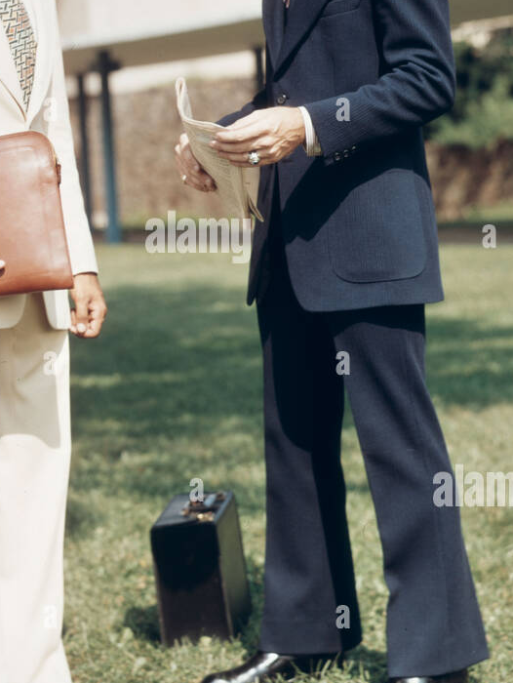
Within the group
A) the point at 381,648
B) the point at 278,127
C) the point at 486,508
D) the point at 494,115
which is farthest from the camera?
the point at 494,115

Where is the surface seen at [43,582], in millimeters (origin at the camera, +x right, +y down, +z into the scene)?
(-543, 614, 3745)

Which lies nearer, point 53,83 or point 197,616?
point 53,83

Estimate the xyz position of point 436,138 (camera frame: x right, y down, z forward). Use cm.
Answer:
(367, -415, 2997)

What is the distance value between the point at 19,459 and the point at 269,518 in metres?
0.74

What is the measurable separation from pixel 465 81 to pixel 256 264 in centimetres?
2684

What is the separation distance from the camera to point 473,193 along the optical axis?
2993 centimetres

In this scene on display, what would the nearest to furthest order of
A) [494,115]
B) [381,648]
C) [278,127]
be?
[278,127]
[381,648]
[494,115]

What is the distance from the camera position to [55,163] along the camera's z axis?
3.48m

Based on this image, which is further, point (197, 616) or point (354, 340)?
point (197, 616)

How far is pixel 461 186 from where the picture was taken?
29.9 m

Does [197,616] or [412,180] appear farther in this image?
[197,616]

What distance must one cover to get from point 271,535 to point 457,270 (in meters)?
14.0

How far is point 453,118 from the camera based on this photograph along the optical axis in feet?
96.9

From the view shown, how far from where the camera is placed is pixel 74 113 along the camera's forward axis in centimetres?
3507

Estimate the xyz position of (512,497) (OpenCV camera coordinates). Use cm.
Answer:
(107, 65, 623)

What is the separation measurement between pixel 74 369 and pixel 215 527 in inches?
266

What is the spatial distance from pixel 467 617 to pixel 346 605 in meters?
0.45

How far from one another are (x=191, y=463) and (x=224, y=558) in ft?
8.75

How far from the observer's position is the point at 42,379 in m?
3.67

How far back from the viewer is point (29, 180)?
3362 millimetres

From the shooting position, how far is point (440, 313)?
13.3m

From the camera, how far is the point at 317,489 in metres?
3.98
